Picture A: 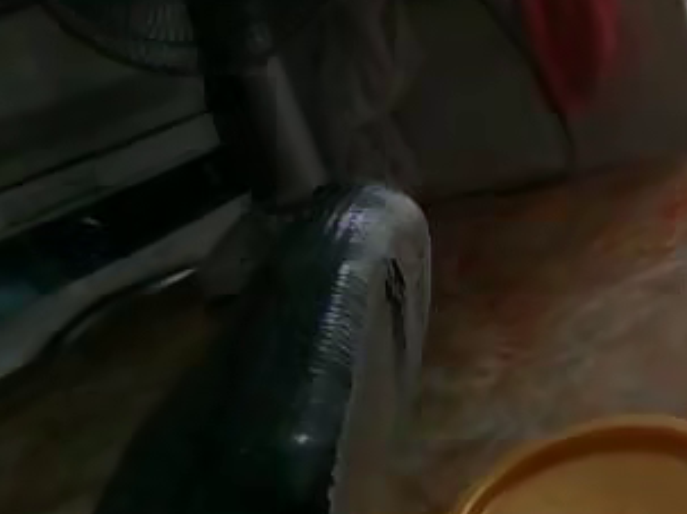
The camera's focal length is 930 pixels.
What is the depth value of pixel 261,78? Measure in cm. Its depth is about 102.1 cm.
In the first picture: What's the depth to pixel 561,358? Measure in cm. The depth is 59.4 cm.
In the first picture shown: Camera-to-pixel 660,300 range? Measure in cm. Its depth is about 62.0 cm.
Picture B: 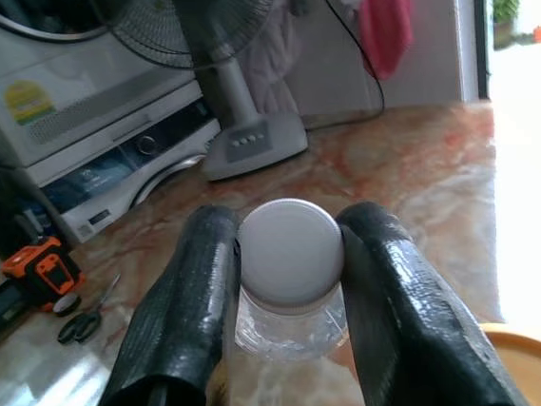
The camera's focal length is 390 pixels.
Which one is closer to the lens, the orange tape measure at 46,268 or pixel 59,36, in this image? The orange tape measure at 46,268 is the nearer one.
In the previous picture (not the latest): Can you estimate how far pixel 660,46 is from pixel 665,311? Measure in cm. 49.2 cm or so.
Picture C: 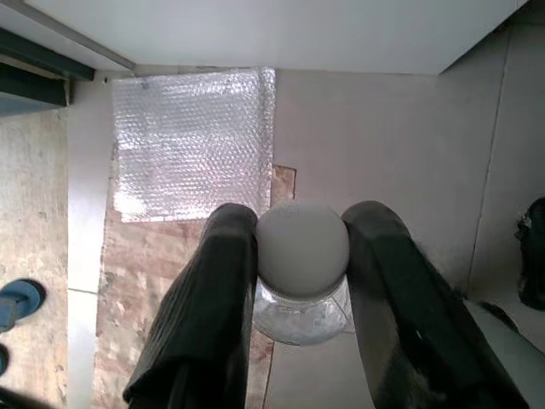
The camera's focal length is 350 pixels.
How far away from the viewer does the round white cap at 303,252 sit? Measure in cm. About 8.8 cm.
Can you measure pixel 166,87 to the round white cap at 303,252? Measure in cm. That's roughly 65.7 cm.
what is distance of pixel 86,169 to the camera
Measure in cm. I'd estimate 72.0 cm.
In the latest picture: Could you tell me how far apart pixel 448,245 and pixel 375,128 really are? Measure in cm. Best guess: 25.3 cm.
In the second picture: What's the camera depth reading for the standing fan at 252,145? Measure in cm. Roughly 78.9 cm from the viewpoint.
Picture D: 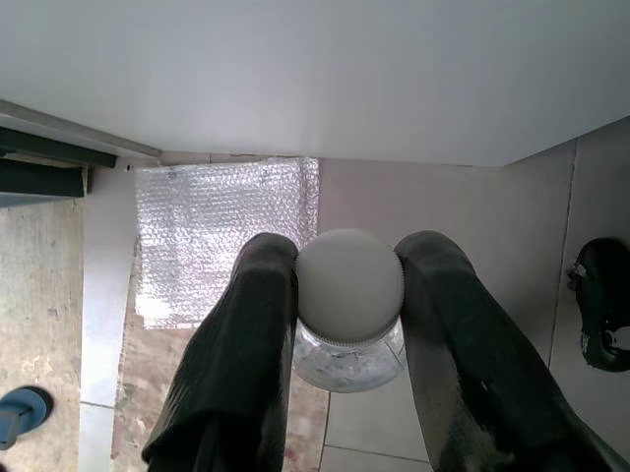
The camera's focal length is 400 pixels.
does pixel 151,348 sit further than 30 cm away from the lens yes
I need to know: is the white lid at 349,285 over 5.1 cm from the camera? yes
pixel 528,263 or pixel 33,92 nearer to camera The nearer one is pixel 33,92.
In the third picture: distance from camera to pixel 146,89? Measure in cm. About 66.9 cm.
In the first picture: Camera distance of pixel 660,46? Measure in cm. 98.6 cm.
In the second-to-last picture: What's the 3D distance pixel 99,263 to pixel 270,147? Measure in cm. They're about 45.1 cm apart.
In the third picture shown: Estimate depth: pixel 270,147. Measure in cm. Pixel 270,147 sits about 64.9 cm away.
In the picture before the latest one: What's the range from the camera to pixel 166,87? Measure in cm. Around 66.1 cm.
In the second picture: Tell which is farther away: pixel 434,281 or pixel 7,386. Pixel 7,386 is the more distant one.
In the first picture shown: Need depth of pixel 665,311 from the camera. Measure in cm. Depth: 60.3 cm.
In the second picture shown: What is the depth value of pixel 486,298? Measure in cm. Estimated at 36.2 cm.
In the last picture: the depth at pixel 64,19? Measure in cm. Depth: 23.1 cm.
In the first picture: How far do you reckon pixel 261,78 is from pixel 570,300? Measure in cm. About 48.9 cm.
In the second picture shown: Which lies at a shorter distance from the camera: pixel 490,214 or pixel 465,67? Pixel 490,214, I think.
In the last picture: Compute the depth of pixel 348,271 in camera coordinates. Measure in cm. Roughly 8.9 cm.
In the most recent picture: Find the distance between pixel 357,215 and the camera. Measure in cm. 64.9 cm or so.
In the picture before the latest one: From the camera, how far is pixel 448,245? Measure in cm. Estimated at 62.9 cm.
